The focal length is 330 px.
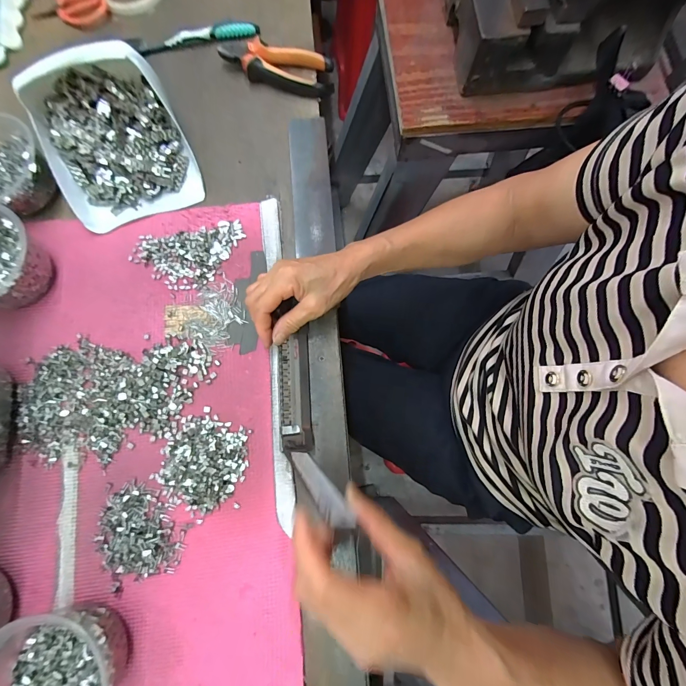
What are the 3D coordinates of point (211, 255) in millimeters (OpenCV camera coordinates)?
(-156, -103, 385)

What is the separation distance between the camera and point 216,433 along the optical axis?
0.346 meters

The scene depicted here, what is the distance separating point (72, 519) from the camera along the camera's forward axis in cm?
33.5

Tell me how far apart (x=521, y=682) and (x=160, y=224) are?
1.750ft

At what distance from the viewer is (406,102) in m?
0.488

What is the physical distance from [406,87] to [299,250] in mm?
325

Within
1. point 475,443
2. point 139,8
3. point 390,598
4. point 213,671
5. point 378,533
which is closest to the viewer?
point 390,598

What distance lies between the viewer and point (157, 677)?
12.04 inches

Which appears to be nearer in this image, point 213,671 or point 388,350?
point 213,671

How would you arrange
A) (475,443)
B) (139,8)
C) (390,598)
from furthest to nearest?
(139,8) → (475,443) → (390,598)

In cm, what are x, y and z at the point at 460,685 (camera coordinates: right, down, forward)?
(7.7, 22.4, 21.4)

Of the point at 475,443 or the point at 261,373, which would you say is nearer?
the point at 261,373

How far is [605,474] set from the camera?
221 millimetres

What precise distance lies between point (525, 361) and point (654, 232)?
136mm

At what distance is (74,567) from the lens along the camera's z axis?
32.4 centimetres

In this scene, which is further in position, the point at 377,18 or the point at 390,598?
the point at 377,18

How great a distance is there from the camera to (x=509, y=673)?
21.3 centimetres

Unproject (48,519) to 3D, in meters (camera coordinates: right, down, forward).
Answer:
(-0.302, 0.181, 0.335)

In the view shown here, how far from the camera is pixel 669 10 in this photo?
42.6cm

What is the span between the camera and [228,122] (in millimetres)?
443

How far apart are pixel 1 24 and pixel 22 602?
73.6 centimetres

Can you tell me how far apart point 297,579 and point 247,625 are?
189mm

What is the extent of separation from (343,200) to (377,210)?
0.527m
